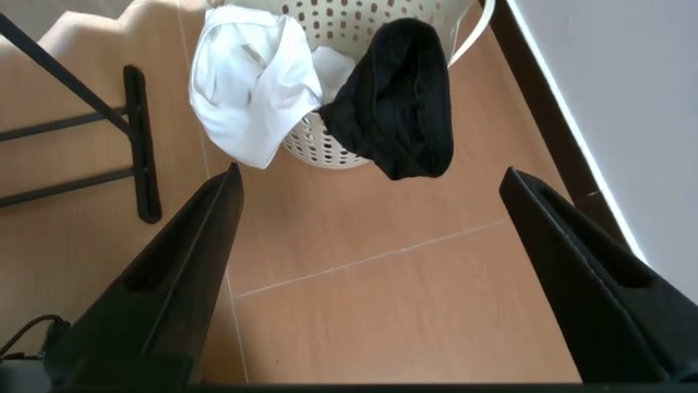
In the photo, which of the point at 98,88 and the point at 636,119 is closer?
the point at 636,119

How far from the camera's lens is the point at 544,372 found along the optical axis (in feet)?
2.46

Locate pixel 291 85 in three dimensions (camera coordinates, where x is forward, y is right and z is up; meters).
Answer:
(0.524, -0.082, 0.166)

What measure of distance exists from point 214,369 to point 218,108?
52.6 centimetres

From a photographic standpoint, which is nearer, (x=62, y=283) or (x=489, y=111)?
(x=62, y=283)

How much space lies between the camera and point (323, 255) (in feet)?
2.61

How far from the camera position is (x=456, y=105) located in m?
0.92

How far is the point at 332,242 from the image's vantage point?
80.6 cm

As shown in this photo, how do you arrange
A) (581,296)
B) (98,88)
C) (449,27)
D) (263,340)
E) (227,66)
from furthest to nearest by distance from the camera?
(98,88), (263,340), (449,27), (227,66), (581,296)

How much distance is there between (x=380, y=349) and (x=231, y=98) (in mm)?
573

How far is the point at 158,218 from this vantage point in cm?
79.4

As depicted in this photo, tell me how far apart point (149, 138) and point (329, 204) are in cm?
46.8

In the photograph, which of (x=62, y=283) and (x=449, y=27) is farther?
(x=62, y=283)

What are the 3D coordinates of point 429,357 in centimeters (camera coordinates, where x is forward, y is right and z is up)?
(74.7, 17.5, -33.8)

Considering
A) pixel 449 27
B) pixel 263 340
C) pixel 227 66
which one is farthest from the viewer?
pixel 263 340

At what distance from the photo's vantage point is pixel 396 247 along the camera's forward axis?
2.658ft

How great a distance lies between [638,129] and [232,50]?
75.6 centimetres

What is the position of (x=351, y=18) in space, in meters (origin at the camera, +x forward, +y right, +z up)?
(0.809, 0.011, 0.414)

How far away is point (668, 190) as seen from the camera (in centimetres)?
65.4

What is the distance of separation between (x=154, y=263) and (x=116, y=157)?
86.7cm

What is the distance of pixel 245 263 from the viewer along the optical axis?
784mm

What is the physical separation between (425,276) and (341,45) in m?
0.60

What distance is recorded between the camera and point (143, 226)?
2.611ft
